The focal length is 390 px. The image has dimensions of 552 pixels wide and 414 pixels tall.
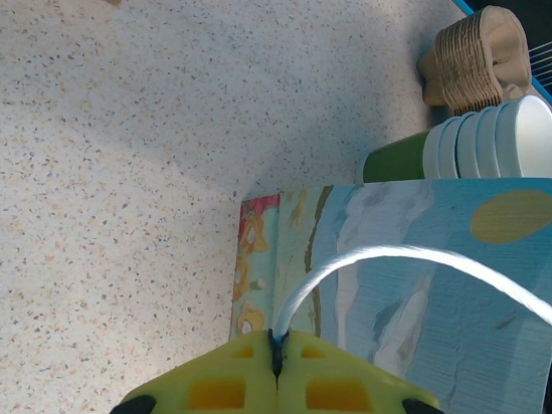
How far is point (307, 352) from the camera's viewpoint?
3.13 inches

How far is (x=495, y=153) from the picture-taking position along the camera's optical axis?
298 mm

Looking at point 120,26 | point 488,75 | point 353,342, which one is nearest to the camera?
point 353,342

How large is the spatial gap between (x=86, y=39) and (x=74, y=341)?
0.218 m

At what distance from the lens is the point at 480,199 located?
0.163 m

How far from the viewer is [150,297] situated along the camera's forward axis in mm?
298

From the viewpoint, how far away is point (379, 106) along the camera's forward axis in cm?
46.8

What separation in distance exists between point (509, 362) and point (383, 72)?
0.410 metres

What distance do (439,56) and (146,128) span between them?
358 mm

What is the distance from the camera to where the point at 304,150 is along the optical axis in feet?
1.301

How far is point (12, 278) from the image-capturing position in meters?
0.249

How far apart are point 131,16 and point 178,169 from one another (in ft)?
0.412

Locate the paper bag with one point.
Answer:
(423, 312)

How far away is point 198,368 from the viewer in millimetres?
72

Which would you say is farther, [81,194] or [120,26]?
[120,26]

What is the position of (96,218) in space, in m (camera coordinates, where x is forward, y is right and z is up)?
(0.281, -0.130, -0.008)

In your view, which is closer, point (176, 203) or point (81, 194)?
point (81, 194)

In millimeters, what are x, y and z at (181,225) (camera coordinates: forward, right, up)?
(317, -77, -15)
